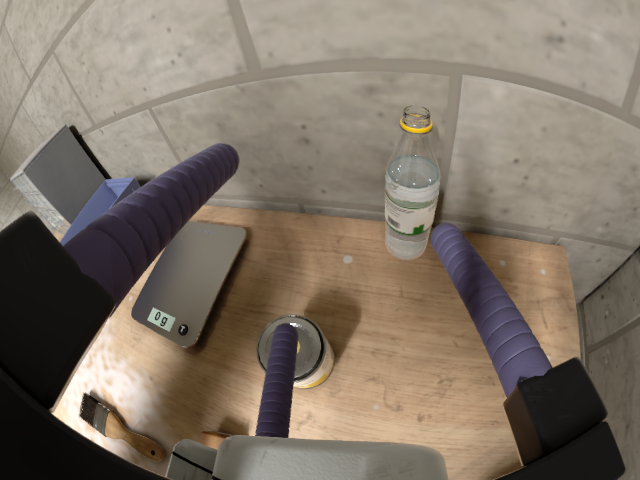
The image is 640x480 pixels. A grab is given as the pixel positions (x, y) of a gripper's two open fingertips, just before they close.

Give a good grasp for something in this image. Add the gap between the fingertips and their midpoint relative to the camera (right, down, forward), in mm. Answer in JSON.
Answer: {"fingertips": [[109, 399], [118, 445]], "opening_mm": 82, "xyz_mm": [-338, 297, 266]}

